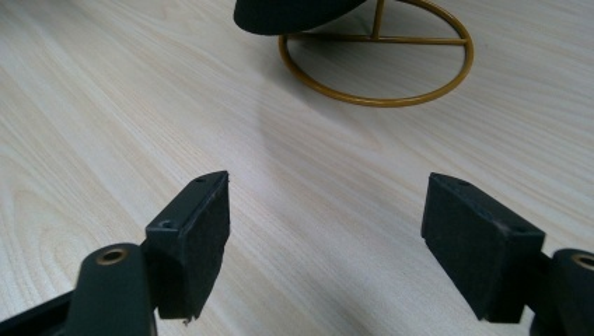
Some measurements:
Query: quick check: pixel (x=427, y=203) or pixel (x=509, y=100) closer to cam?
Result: pixel (x=427, y=203)
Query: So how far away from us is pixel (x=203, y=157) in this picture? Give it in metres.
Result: 0.193
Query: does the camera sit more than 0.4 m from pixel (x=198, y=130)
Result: no
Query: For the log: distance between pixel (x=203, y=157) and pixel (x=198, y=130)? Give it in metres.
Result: 0.024
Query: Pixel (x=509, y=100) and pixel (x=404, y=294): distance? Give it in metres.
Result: 0.165
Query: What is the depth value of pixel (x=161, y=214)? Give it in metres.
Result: 0.070
